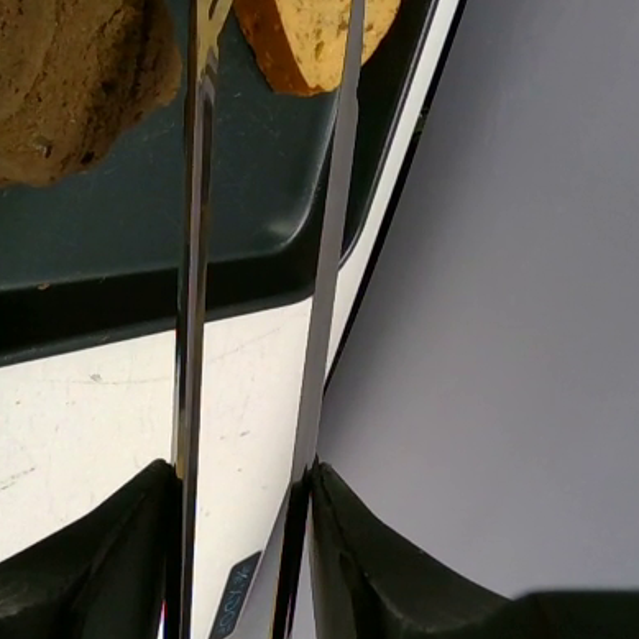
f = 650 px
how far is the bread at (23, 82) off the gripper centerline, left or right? 45 millimetres to the left
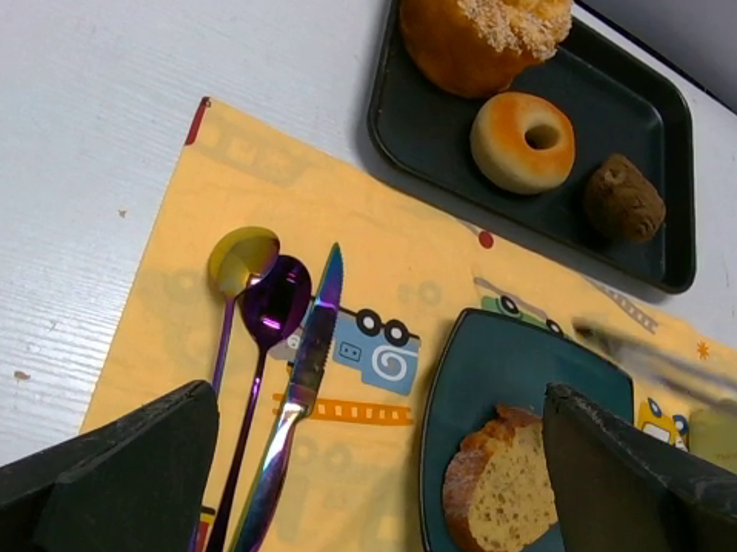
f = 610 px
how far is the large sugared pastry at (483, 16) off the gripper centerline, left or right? 62 millimetres to the right
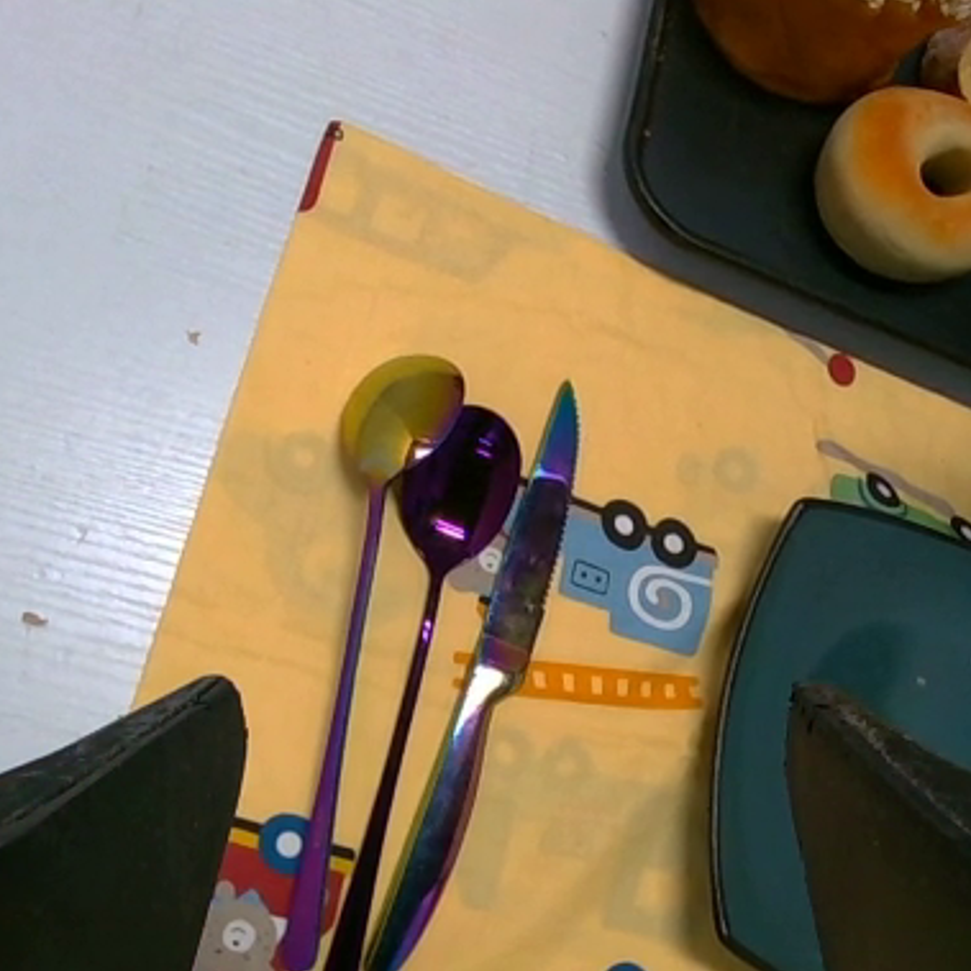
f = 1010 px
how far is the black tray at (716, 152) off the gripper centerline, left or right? 74 millimetres to the right
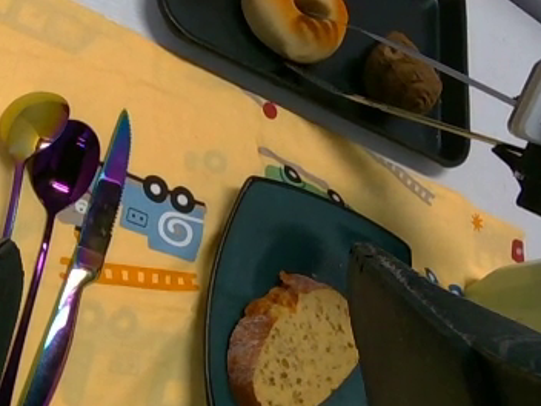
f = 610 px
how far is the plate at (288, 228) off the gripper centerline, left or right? 65 millimetres to the right
